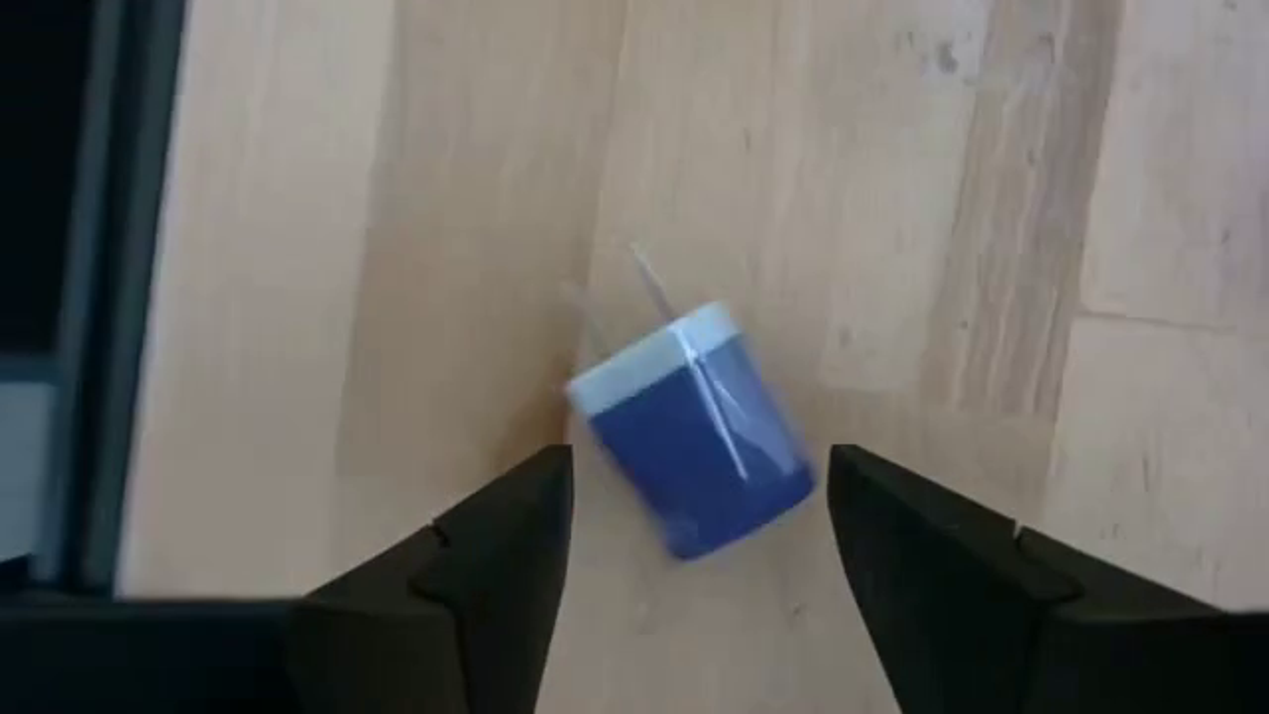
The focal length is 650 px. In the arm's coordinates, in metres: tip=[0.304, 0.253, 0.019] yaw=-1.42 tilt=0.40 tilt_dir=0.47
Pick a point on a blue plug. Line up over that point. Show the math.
Blue plug: pixel (694, 427)
Going straight down, the gripper lands at: (699, 469)
Offset right in the picture ≈ -0.001 m
Offset up in the picture ≈ 0.008 m
Picture right, in the arm's axes = (cos(yaw), sin(yaw)) = (cos(-1.42), sin(-1.42)) = (0.150, -0.989)
Picture up, in the arm's axes = (-sin(yaw), cos(yaw)) = (0.989, 0.150)
Move = offset right · picture right + offset up · picture up = -0.001 · (0.150, -0.989) + 0.008 · (0.989, 0.150) = (0.008, 0.002) m
Target = tip + move = (0.304, 0.253) + (0.008, 0.002) = (0.312, 0.255) m
Distance to move = √(0.008² + 0.002²) = 0.008 m
Lined up already (within 0.02 m)? 0.008 < 0.02, so yes
